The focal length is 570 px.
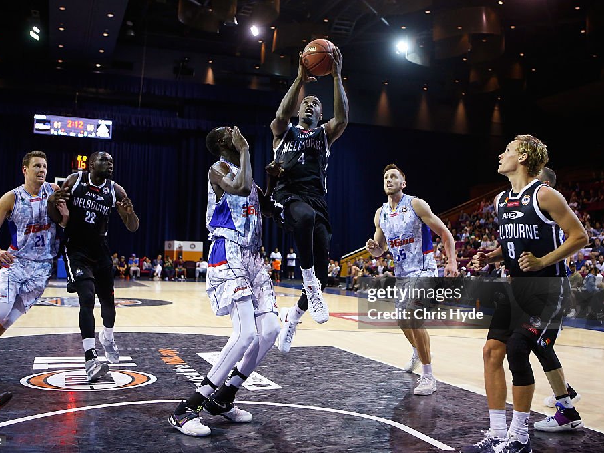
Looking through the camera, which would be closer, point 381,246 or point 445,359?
point 381,246

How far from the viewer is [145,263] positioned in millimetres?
23005

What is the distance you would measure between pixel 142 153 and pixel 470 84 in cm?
1393

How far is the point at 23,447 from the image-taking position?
3017mm

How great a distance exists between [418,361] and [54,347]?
390 centimetres

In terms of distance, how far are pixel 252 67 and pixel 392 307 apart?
14.9 metres

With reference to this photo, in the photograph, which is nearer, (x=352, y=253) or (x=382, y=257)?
(x=382, y=257)

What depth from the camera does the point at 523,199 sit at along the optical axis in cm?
341

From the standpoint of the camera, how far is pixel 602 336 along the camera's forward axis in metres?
8.59

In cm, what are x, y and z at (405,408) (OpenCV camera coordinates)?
(76, 134, 422)

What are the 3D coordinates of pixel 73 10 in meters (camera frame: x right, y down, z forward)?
(-6.65, -6.28, 16.49)

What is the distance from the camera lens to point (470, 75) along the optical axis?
839 inches

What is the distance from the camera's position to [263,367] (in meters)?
5.59

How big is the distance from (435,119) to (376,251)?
73.1 feet

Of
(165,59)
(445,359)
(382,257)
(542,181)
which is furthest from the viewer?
(165,59)

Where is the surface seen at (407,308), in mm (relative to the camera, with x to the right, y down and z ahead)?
(932, 726, 5073)

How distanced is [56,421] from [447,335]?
6.24m

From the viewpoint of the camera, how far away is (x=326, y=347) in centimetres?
695

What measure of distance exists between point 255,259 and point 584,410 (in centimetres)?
278

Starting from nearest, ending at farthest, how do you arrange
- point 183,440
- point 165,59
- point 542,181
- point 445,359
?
point 183,440, point 542,181, point 445,359, point 165,59

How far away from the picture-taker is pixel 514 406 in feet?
10.6

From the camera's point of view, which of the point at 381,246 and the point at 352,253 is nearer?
the point at 381,246

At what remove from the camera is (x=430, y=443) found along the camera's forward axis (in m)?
3.37
